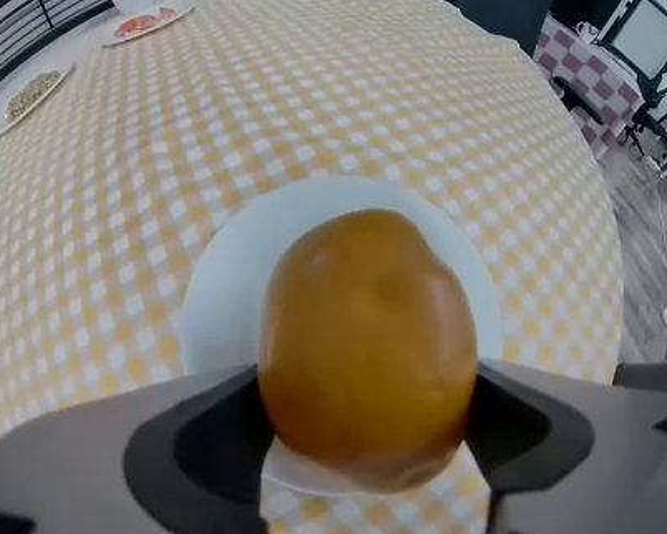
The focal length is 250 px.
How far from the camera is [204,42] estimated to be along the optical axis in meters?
0.205

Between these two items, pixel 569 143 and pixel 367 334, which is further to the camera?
pixel 569 143

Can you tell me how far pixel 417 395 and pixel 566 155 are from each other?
292 millimetres

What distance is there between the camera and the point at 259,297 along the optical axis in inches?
4.58

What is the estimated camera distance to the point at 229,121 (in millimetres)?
162

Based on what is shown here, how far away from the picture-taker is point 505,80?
21.9 centimetres

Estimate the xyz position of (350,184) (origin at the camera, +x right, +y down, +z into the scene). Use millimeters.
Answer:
(9, -46, 134)

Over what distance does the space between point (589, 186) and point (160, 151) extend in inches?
15.23

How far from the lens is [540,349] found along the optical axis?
122mm

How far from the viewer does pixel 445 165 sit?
0.162 meters

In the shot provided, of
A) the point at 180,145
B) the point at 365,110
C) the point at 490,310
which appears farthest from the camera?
the point at 365,110

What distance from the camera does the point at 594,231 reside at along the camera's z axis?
0.153 meters

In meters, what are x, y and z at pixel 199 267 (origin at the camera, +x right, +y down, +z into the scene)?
(-0.066, 0.001, 0.118)

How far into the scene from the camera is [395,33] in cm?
23.2

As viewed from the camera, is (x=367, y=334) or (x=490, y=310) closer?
(x=367, y=334)

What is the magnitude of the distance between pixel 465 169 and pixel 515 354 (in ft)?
0.433

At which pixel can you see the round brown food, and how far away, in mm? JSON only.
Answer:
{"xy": [370, 335], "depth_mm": 71}

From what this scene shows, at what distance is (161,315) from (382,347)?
11.0cm
